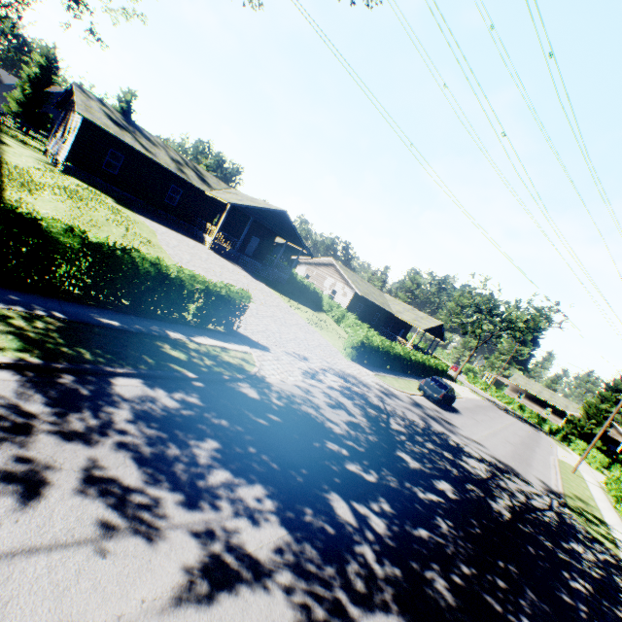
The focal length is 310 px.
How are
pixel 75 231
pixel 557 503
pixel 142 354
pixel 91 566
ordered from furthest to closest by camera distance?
pixel 557 503 → pixel 75 231 → pixel 142 354 → pixel 91 566

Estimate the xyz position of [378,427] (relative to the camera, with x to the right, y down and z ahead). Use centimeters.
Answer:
(259, 445, 1193)

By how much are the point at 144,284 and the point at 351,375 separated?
11315 millimetres

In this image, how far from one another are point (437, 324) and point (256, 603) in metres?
43.4

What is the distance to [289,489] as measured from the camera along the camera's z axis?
20.1 ft

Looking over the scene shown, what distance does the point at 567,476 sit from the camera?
2231 cm

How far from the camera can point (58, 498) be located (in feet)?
12.5

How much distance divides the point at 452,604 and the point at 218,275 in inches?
755

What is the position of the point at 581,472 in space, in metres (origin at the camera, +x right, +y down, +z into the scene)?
(24.16, 14.45, 27.77)

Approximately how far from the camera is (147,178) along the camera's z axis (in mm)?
25984

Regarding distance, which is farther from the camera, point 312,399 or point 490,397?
point 490,397

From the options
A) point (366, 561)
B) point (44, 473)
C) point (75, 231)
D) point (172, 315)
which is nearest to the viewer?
point (44, 473)

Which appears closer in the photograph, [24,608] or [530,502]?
[24,608]

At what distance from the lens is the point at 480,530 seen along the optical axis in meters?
8.55

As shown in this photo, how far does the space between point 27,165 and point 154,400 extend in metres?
22.0

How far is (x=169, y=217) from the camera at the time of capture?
28.6 meters

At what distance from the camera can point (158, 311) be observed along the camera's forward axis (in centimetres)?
1047

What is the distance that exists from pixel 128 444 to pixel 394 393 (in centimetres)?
1606

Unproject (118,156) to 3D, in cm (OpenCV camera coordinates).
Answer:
(-1993, -1591, 3212)

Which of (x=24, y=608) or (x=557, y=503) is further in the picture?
(x=557, y=503)

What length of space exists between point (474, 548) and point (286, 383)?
684 centimetres

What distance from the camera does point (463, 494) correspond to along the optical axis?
10211 millimetres

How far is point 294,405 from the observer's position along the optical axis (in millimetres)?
9805
